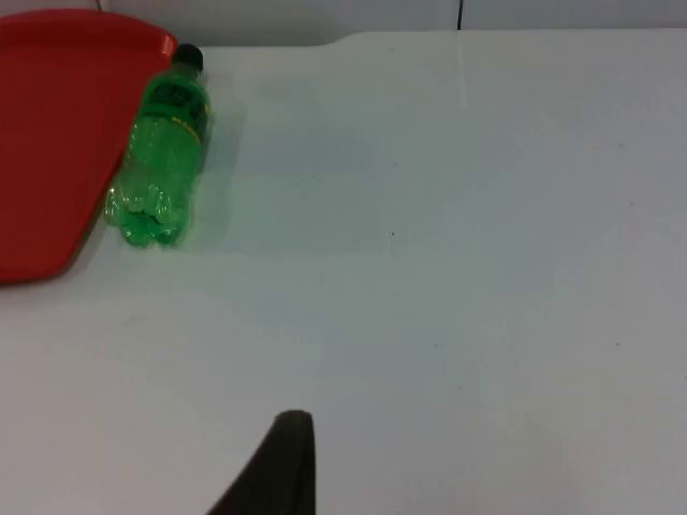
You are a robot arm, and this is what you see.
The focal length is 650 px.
Measure the width of the green bottle from the image. Tell me briefly.
Answer: Roughly 2.3 inches.
Estimate the distance from the camera to the green bottle. Tell me briefly.
Answer: Roughly 20.0 inches.
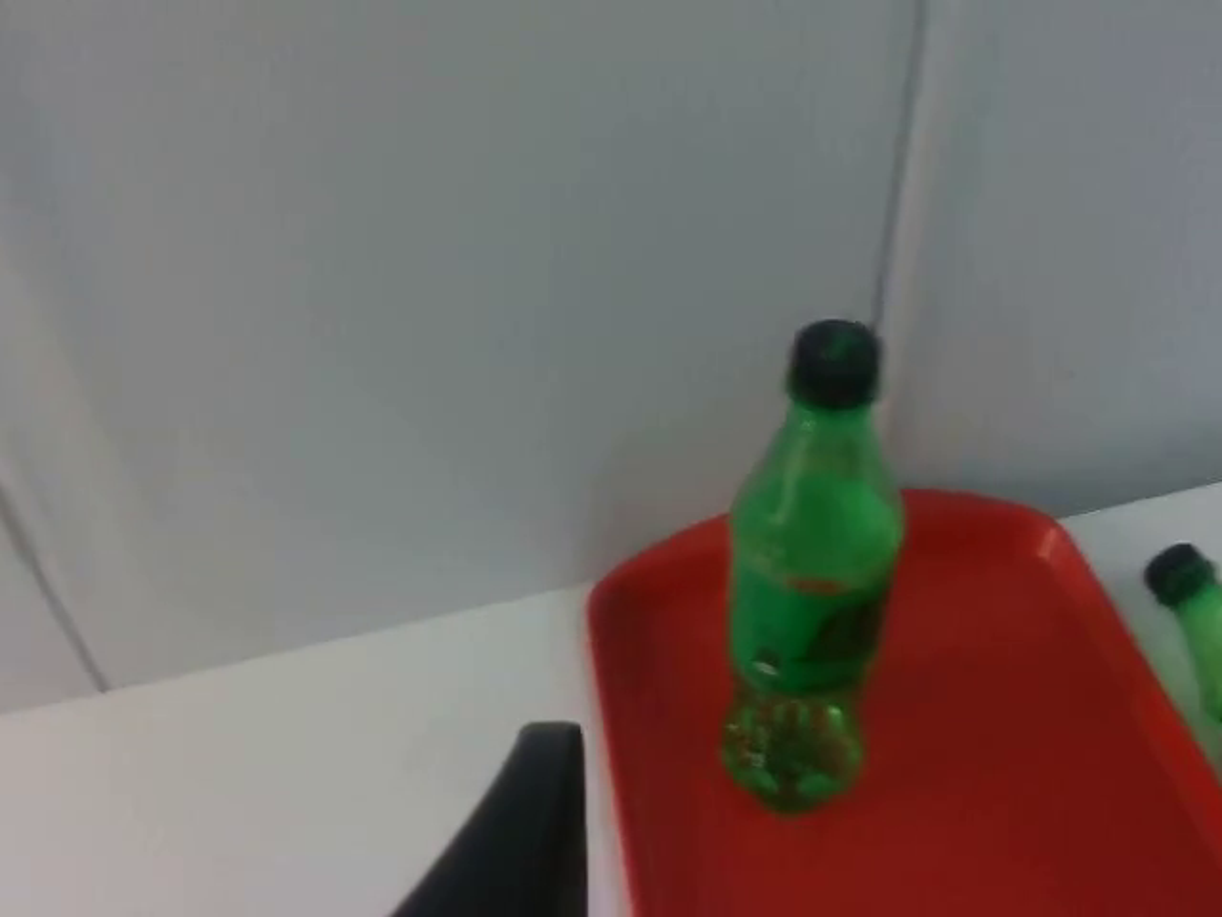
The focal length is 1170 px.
Estimate the distance from the camera to the green bottle at pixel (816, 516). Tell me briefly.
Answer: Roughly 15.5 inches.
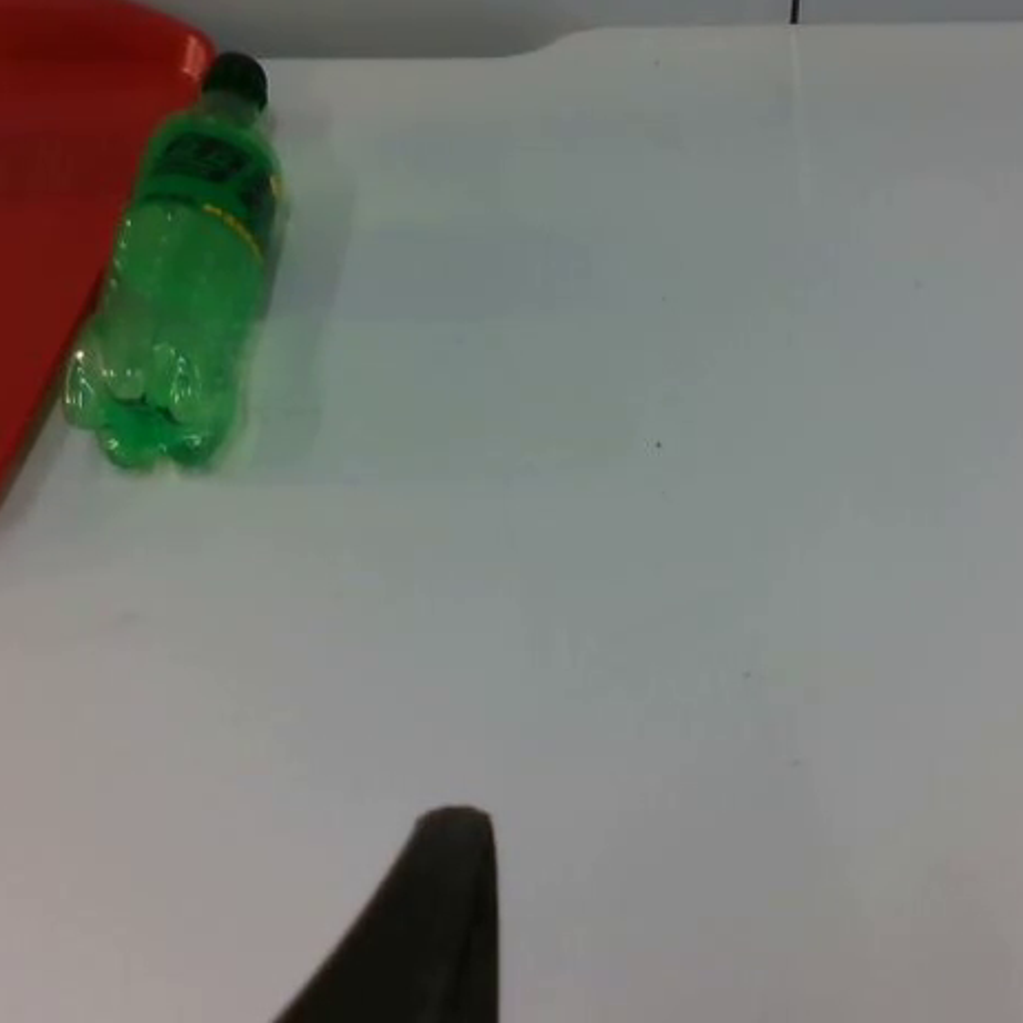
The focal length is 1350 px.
Estimate the distance from the camera to the bottle at pixel (160, 353). Tell me briefly.
Answer: Roughly 20.0 inches.
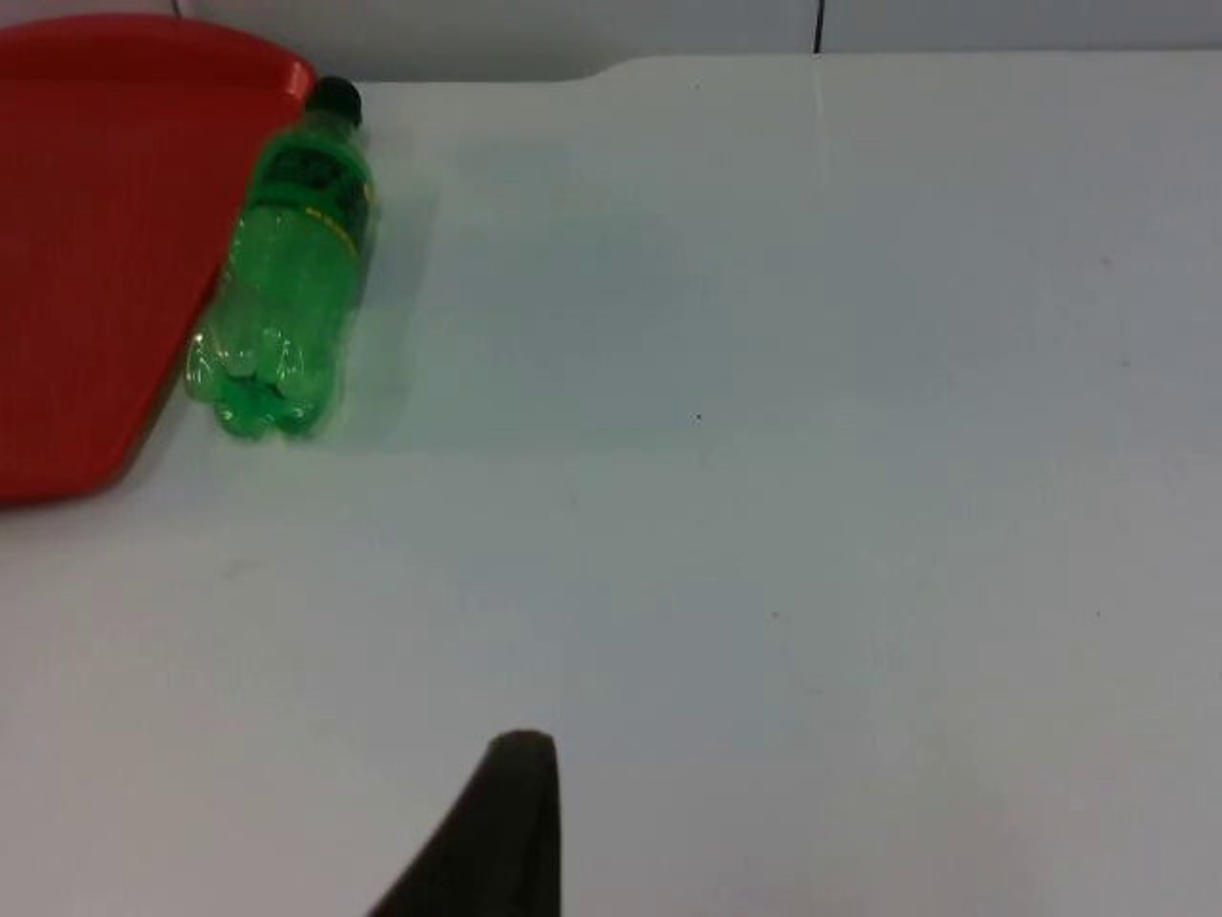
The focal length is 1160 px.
Estimate the distance from the camera to the green bottle. Tell me briefly.
Answer: Roughly 20.0 inches.
